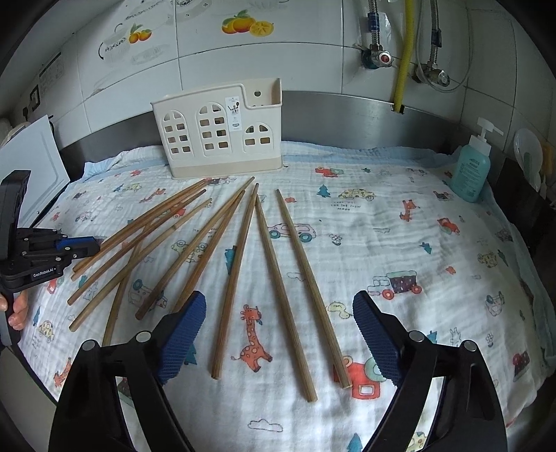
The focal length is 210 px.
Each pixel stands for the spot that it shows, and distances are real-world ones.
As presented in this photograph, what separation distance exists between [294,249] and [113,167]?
19.90 inches

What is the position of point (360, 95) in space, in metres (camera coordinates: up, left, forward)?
(0.288, -0.171, 0.345)

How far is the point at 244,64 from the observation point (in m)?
0.314

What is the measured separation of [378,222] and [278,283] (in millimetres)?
143

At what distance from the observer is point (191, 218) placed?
0.249 meters

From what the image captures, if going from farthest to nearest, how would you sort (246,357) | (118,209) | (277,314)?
(118,209), (277,314), (246,357)

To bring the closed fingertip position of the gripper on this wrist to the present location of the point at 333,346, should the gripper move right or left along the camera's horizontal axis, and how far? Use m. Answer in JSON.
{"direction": "right", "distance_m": 0.039}

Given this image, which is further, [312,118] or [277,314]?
[312,118]

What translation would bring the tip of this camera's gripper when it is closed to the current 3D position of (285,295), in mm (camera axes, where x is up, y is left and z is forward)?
(-11, -6, 39)

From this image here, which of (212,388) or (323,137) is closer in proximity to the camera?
(212,388)

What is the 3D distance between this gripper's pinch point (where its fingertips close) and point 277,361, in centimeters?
5.2

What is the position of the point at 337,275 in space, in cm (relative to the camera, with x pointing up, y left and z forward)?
(-3.5, -5.4, 18.5)

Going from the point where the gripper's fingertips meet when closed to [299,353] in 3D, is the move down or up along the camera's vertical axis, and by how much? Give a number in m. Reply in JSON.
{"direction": "down", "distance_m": 0.045}

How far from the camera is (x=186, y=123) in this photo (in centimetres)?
25.7

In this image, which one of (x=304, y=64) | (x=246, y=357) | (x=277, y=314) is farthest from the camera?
(x=304, y=64)

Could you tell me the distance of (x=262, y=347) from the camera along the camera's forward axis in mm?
141

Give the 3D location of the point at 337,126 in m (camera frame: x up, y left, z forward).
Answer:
(0.220, -0.120, 0.374)

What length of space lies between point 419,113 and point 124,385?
2.015ft

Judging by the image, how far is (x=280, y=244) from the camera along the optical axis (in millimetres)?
214

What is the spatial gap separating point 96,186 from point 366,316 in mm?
551

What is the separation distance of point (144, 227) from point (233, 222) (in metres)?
0.125

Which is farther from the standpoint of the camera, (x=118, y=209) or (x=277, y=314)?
(x=118, y=209)

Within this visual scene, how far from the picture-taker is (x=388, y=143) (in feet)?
1.266

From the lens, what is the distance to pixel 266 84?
0.270m

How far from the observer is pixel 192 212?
0.249m

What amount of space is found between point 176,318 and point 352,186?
0.277 metres

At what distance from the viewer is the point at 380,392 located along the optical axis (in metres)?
0.107
